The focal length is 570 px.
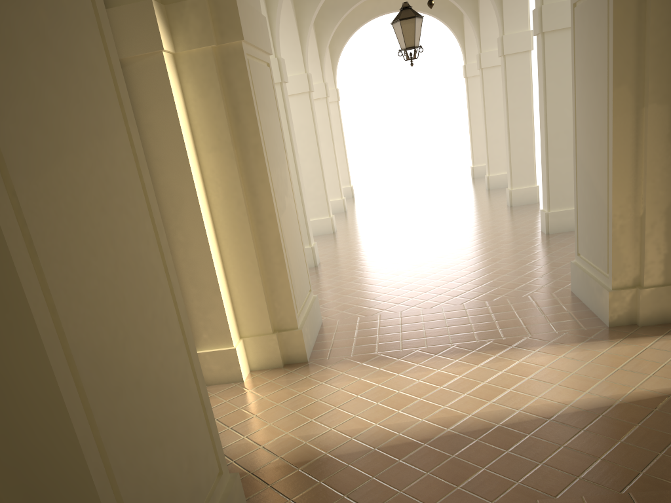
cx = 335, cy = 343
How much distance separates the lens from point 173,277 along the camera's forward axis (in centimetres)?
352

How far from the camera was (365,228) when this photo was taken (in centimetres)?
1542

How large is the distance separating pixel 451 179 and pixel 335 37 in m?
6.83

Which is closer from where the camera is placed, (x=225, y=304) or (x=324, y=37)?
(x=225, y=304)

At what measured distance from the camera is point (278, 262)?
666 cm

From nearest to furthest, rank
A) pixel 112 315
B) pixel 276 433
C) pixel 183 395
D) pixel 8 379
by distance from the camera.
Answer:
pixel 8 379
pixel 112 315
pixel 183 395
pixel 276 433

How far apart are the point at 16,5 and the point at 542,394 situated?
187 inches

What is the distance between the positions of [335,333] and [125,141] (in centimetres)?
497

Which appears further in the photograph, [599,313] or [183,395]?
[599,313]

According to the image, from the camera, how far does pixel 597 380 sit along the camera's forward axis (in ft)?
17.7

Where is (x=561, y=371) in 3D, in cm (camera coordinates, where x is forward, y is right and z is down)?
(568, 224, 28)

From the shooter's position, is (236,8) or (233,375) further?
(233,375)

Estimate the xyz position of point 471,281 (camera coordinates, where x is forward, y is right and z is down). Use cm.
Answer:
(908, 215, -97)

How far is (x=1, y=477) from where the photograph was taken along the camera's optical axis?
2.49m

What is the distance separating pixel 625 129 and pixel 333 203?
13.8 metres

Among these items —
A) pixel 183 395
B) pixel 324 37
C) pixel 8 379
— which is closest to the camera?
pixel 8 379

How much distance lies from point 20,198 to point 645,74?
5.81 meters

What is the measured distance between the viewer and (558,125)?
34.7 feet

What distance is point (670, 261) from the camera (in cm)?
614

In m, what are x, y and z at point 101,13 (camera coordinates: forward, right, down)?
(3.01, -1.22, -1.73)

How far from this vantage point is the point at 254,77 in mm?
6228

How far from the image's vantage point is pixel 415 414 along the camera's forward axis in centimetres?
536

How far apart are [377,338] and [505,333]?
62.4 inches
